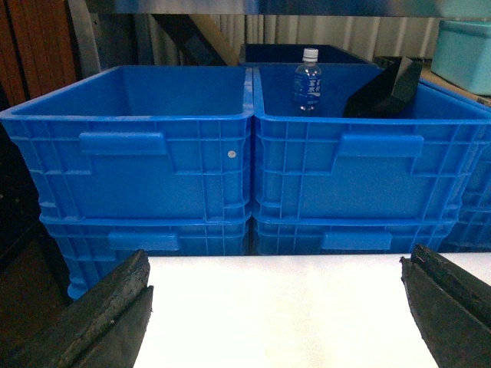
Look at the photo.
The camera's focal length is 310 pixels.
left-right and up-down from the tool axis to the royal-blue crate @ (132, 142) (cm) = 15 left, then 7 down
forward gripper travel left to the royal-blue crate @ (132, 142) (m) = 0.27
